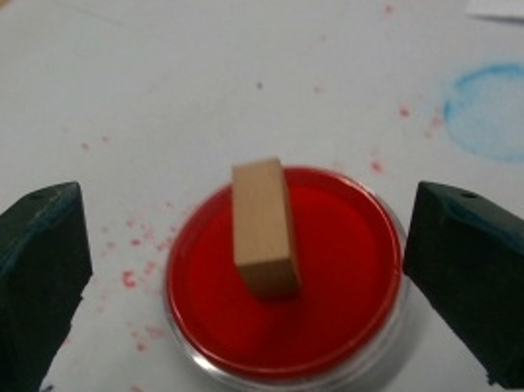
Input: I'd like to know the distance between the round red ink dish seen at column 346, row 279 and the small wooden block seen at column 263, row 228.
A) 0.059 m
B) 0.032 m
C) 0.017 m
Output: B) 0.032 m
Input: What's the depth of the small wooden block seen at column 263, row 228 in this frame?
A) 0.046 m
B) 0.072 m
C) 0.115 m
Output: C) 0.115 m
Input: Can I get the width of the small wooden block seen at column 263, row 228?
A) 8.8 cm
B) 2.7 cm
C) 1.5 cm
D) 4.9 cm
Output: C) 1.5 cm
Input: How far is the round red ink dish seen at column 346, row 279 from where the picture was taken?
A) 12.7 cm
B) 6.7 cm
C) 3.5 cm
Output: A) 12.7 cm
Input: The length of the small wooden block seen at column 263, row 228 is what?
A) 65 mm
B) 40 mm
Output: B) 40 mm
